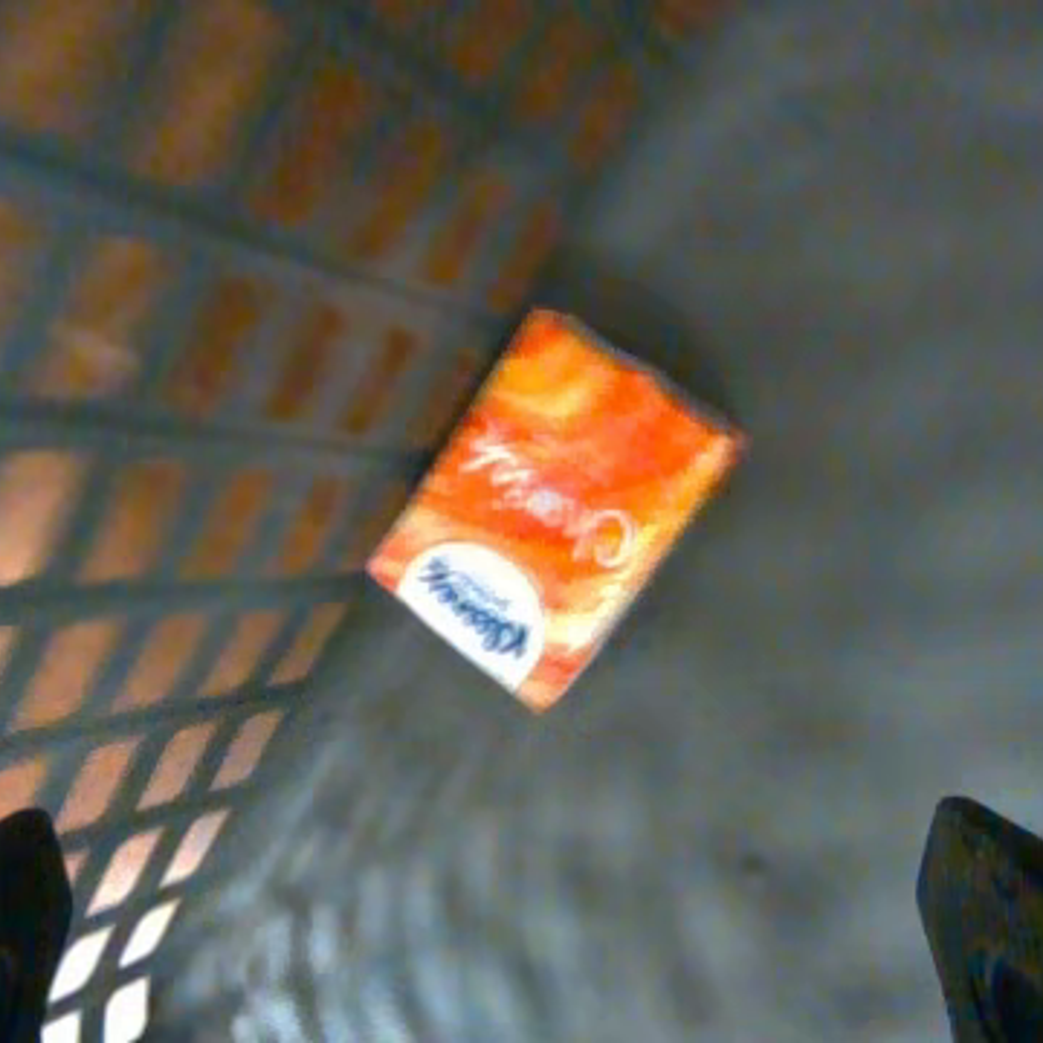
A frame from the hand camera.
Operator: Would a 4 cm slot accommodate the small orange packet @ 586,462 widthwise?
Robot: No
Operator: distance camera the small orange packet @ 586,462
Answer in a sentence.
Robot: The small orange packet @ 586,462 is at a depth of 205 mm.
